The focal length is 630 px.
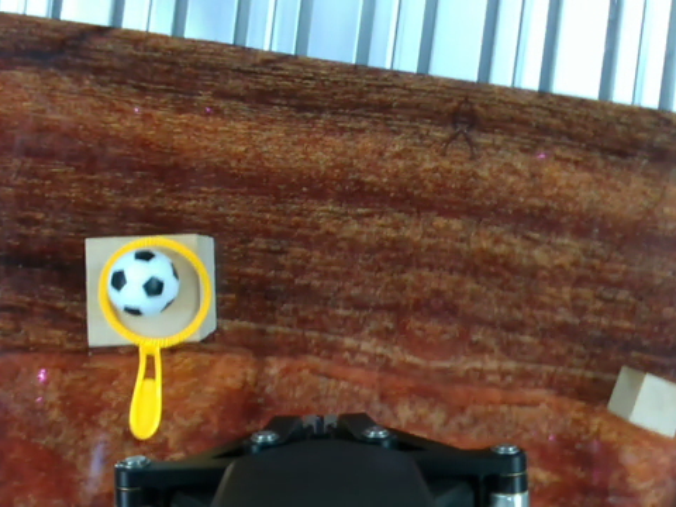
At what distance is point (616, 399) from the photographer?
1.342 feet

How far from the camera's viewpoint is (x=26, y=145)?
403mm

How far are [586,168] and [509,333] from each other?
0.118 meters

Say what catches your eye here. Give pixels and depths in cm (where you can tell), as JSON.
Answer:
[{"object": "light wooden cube", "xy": [204, 245], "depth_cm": 37.4}, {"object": "ball", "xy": [142, 282], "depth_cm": 31.4}, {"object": "yellow-orange bubble ring", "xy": [145, 397]}]

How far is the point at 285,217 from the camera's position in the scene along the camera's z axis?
1.344 feet

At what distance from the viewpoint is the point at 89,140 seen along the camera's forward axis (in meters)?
0.404

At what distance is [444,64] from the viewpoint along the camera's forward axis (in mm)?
414

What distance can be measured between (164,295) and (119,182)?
0.396 ft

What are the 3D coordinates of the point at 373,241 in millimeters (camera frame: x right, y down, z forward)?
(23, -8, 412)

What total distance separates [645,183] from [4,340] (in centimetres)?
42.3

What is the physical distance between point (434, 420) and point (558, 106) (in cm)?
21.8

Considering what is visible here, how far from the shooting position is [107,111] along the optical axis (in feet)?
1.329

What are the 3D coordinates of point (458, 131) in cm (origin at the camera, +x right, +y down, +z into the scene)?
(7.8, -7.9, 41.3)

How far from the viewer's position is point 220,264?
1.338 ft

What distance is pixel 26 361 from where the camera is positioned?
1.319 feet
